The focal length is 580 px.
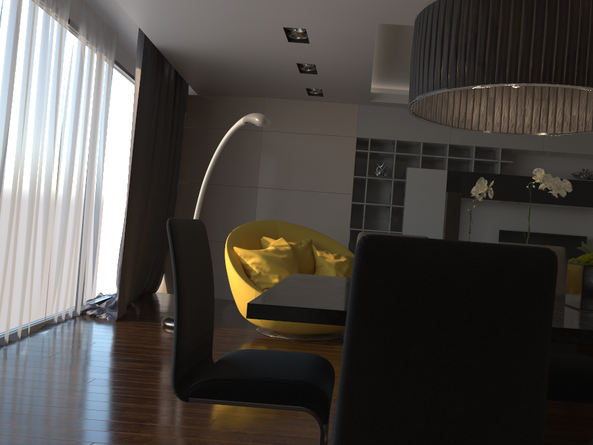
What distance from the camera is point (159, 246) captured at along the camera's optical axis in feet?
22.7

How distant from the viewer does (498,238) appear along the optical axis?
23.5ft

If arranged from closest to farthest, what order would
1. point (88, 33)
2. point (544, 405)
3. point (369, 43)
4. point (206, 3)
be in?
point (544, 405)
point (206, 3)
point (369, 43)
point (88, 33)

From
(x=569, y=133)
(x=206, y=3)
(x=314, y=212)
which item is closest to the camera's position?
(x=569, y=133)

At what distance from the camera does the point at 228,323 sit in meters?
5.54

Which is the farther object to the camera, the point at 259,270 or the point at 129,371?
the point at 259,270

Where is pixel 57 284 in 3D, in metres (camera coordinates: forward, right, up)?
(4.90, -1.92, -0.50)

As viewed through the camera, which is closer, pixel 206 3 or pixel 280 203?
pixel 206 3

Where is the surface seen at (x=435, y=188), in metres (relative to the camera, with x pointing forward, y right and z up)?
(6.89, 1.68, 0.42)

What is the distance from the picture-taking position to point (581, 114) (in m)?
1.88

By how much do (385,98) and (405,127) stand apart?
0.45 metres

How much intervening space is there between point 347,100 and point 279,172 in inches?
47.1

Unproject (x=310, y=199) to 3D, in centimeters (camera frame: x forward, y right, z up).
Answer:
(705, 18, 28)

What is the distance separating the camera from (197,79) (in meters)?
6.55

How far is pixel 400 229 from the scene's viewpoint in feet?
23.9

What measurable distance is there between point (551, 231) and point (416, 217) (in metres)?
1.81

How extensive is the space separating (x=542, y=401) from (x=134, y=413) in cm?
231

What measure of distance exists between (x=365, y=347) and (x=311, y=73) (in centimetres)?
506

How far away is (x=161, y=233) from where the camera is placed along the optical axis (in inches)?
271

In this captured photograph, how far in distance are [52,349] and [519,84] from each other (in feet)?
12.0

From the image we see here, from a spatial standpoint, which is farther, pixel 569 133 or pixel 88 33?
pixel 88 33

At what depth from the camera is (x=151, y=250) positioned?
21.6 feet

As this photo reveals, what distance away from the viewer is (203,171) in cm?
732
